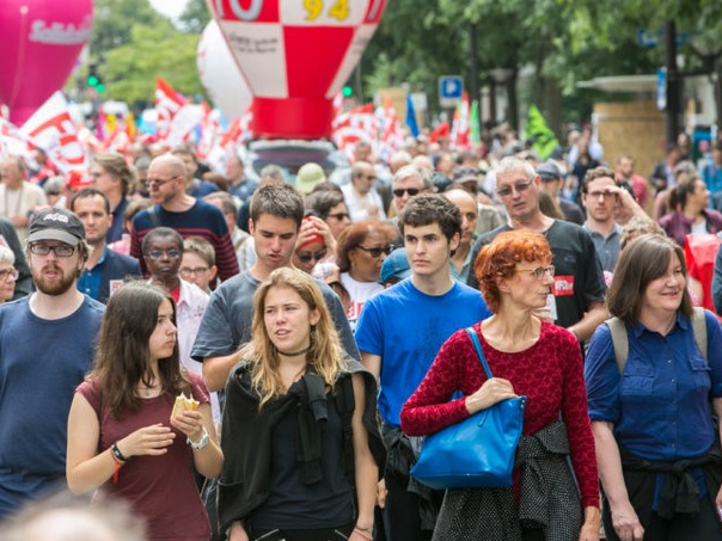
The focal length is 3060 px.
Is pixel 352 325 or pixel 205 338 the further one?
pixel 352 325

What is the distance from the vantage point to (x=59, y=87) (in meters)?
66.4

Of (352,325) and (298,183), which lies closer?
(352,325)

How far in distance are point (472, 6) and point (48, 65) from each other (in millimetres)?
10605

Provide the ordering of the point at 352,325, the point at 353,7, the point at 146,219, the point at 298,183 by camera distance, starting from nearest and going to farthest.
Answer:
the point at 352,325 → the point at 146,219 → the point at 298,183 → the point at 353,7

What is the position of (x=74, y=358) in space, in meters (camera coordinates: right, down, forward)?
(-1.04, 0.32, 11.12)

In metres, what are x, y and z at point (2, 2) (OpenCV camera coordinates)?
(-7.53, -5.63, 64.28)

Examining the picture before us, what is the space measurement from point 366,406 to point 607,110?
4827cm

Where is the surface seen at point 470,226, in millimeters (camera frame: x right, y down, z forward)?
(624, -253, 17482)

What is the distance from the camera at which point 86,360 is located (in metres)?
11.1

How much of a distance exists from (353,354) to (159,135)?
40.7 meters

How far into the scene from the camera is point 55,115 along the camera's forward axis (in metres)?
35.8

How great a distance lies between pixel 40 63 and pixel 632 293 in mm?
54007

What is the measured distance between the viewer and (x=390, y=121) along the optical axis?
56.9 meters

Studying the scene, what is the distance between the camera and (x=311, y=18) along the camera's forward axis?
3638 cm

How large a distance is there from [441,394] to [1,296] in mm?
3801

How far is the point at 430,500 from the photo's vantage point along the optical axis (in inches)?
455

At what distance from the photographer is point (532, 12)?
6563cm

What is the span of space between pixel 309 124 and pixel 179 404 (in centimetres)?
2872

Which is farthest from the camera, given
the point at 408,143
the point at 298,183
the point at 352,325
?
the point at 408,143

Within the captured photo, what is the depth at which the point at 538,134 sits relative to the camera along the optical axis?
46.5m

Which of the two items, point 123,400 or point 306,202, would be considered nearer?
point 123,400

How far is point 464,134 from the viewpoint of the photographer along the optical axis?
2111 inches
